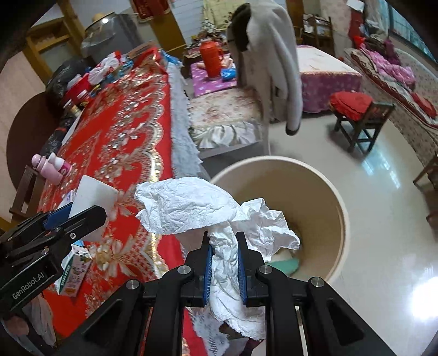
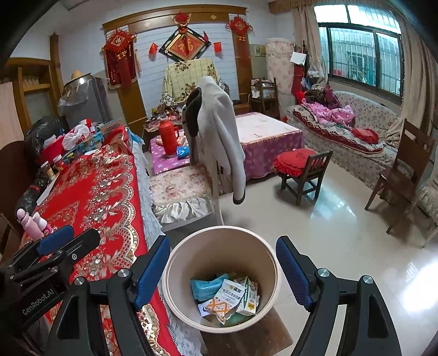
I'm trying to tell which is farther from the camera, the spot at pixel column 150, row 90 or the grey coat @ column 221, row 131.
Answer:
spot at pixel column 150, row 90
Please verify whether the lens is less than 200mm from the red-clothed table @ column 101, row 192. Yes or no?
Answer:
no
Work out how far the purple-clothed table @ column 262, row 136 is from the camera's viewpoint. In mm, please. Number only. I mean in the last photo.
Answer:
1471
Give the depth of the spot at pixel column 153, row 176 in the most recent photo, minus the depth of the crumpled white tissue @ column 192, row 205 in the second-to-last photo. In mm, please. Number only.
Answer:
1008
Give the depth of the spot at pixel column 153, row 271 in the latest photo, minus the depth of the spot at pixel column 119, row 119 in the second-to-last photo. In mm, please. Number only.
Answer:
-383
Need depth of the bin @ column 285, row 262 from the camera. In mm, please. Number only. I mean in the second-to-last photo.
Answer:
400
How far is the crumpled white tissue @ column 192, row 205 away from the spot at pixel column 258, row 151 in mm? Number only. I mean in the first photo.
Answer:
1142
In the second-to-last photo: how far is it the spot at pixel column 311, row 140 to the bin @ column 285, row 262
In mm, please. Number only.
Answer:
1071
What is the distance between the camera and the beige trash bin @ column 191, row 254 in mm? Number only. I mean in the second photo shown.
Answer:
437
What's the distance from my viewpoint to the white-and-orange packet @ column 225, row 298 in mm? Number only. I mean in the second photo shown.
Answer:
435
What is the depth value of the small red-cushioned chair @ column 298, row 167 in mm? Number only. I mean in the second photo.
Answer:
1180
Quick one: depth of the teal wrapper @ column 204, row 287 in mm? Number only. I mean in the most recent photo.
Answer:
453
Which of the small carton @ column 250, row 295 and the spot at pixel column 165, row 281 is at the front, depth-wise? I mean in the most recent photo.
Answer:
spot at pixel column 165, row 281
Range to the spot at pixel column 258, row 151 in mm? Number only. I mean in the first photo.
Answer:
1159
